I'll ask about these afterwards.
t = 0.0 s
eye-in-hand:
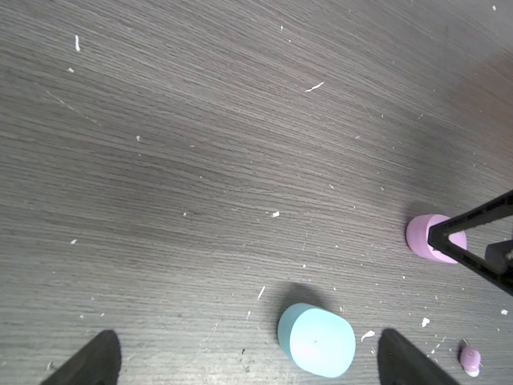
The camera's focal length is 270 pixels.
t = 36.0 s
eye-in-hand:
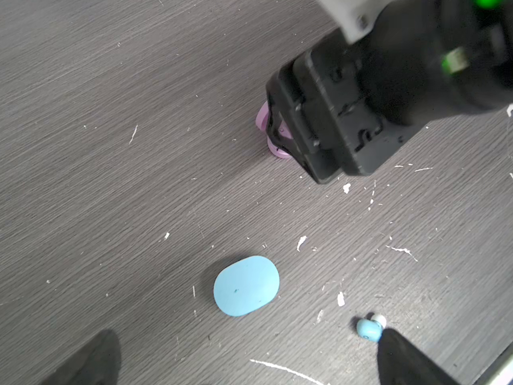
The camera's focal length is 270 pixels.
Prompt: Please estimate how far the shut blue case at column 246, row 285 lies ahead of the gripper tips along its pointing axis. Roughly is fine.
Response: The shut blue case at column 246, row 285: 11 centimetres.

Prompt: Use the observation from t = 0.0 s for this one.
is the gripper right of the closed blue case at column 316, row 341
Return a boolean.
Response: false

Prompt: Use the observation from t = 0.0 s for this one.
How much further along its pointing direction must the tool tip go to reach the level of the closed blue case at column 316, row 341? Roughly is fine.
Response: 6 centimetres ahead.

